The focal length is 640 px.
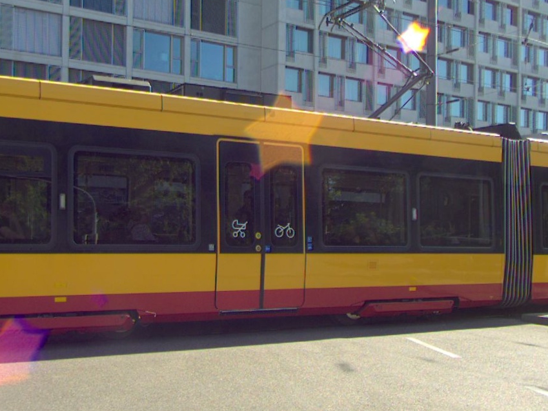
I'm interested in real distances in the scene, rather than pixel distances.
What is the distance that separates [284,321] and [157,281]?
273 cm

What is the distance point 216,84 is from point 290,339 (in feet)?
12.3

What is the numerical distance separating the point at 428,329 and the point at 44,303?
583cm

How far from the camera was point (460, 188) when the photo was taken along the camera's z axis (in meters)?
11.8

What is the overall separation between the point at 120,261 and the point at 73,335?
3.75 ft

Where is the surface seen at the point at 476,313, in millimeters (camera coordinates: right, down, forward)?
(3603, 1895, 12141)

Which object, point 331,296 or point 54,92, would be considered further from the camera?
point 331,296

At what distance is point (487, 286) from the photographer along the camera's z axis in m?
12.2

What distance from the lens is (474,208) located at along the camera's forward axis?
1217 cm

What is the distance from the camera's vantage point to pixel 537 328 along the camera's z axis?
10623 millimetres

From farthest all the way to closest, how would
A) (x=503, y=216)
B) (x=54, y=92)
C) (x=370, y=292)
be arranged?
(x=503, y=216) > (x=370, y=292) > (x=54, y=92)

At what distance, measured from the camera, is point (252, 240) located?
9204mm

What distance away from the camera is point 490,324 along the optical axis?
10731 millimetres

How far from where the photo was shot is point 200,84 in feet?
30.9

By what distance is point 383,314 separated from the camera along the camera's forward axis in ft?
38.6

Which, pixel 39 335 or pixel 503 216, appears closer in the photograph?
pixel 39 335

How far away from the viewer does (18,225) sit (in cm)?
891

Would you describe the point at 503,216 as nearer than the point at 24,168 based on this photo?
No

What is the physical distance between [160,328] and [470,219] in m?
5.89

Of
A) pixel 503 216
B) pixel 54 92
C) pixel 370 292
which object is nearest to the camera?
pixel 54 92

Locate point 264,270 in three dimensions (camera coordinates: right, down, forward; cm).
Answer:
(-15, 92, 938)

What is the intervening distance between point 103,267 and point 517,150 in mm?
8306

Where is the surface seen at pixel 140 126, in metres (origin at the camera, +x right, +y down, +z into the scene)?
(-1.78, -1.01, 8.31)
